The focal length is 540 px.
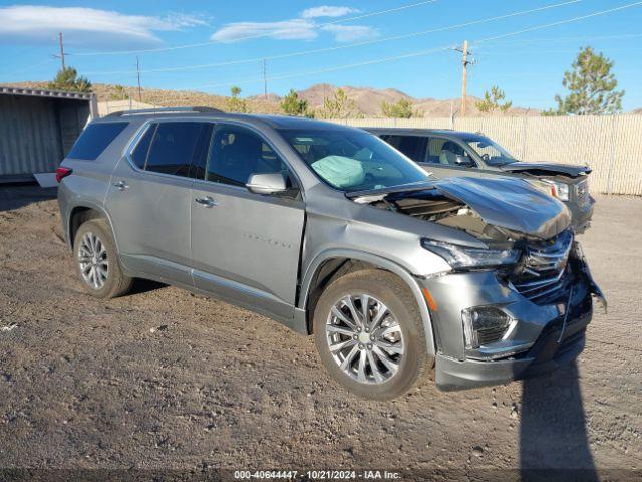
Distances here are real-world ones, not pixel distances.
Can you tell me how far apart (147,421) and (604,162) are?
58.1 ft

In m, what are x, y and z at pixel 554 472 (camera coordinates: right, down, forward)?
(1.26, 1.25, 2.92)

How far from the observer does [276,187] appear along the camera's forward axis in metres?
3.79

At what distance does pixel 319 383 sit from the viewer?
3.92 metres

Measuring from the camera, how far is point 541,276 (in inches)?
138

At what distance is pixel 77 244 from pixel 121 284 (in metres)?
0.77

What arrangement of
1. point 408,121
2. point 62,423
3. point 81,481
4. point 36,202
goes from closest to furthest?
1. point 81,481
2. point 62,423
3. point 36,202
4. point 408,121

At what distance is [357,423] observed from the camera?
3.40 m

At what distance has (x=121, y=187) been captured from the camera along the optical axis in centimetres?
515

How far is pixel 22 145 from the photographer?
16.9 metres

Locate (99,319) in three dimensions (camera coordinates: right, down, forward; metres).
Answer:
(-2.10, 0.75, 5.12)

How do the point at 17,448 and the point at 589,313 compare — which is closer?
the point at 17,448

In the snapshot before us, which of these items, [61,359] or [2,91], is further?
[2,91]

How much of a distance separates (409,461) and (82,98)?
1595cm

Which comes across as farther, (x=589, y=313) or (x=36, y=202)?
(x=36, y=202)

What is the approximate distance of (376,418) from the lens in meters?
3.46

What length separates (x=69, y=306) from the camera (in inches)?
216

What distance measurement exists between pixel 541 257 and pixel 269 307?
6.44ft

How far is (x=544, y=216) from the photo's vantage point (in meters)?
3.72

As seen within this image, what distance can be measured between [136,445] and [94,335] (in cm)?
188

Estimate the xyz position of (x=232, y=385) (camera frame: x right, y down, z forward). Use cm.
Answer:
(-64, 104, 388)

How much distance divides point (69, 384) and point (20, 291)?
265 cm

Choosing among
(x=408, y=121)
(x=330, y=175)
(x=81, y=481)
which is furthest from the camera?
(x=408, y=121)
